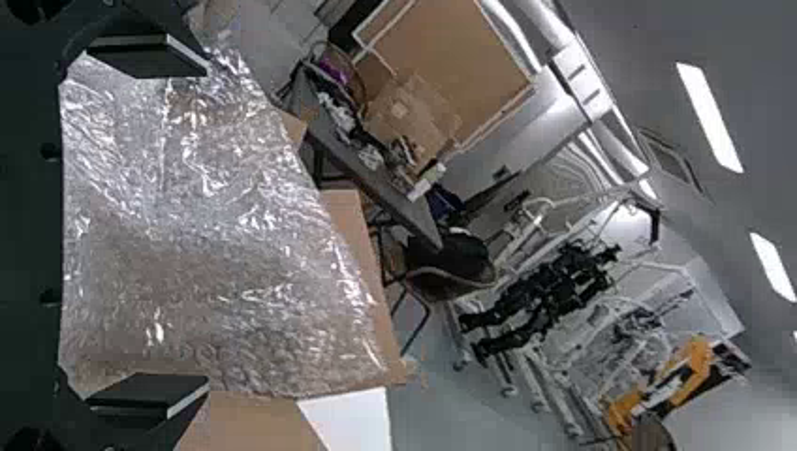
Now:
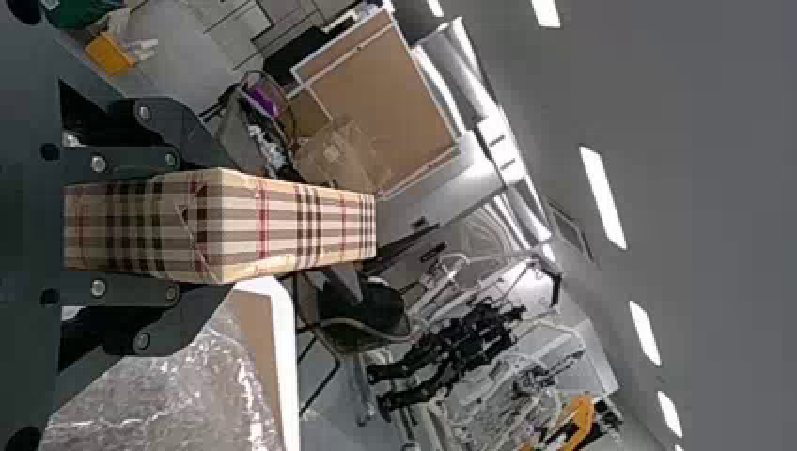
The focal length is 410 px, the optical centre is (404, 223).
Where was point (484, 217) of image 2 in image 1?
[569, 157]
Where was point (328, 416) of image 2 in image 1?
[425, 362]
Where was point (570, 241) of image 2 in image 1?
[672, 172]
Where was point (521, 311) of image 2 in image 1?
[615, 250]
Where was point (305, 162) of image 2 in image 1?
[374, 122]
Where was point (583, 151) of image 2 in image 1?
[681, 68]
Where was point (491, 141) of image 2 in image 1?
[570, 74]
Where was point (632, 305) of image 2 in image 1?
[755, 237]
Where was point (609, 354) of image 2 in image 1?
[728, 291]
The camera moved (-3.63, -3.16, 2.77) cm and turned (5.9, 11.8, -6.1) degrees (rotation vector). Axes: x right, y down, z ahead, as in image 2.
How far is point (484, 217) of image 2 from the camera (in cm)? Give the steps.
In image 1: (569, 157)
Lens distortion: small
Corrected for the turn = (569, 157) rotated by (-5.9, -11.8, 6.1) degrees = (480, 215)
Disparity in x = 480 - 484 = -4 px, too small to triangulate
Estimated depth: about 512.4 cm
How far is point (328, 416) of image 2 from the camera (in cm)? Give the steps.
In image 1: (425, 362)
Lens distortion: small
Corrected for the turn = (425, 362) rotated by (-5.9, -11.8, 6.1) degrees = (321, 410)
Disparity in x = 321 - 328 = -7 px, too small to triangulate
Estimated depth: about 242.4 cm
